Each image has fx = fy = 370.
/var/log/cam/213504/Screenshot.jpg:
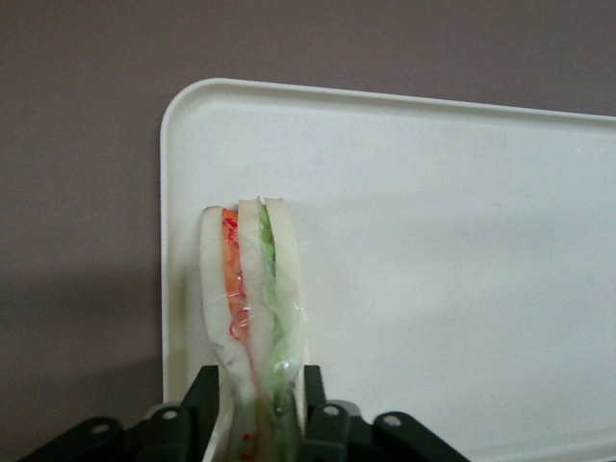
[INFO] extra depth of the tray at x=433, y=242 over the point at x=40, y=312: 2.2 in
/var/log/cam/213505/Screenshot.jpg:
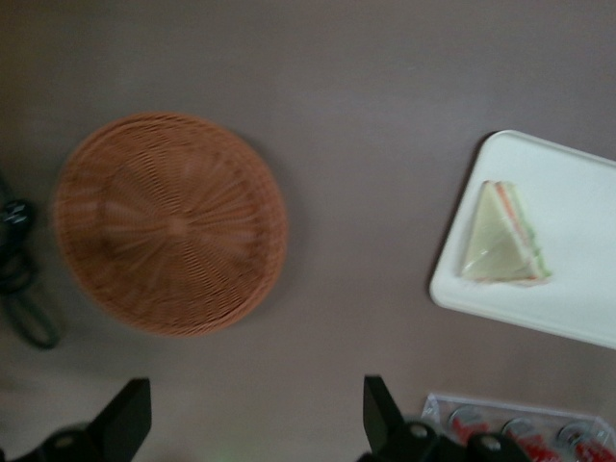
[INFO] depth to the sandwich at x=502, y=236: 21.4 in
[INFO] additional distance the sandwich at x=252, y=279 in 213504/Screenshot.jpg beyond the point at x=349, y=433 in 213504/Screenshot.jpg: 2.0 in
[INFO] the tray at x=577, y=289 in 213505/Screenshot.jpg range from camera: 22.4 in
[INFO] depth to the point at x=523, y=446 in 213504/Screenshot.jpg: 10.9 in
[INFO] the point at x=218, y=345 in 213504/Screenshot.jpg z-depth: 5.9 in
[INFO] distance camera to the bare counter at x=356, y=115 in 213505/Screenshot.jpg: 19.9 in
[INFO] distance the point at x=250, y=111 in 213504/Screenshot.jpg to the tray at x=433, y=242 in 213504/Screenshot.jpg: 5.9 in
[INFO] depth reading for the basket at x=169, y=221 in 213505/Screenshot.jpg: 20.1 in
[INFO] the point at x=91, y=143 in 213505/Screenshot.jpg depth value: 17.9 in
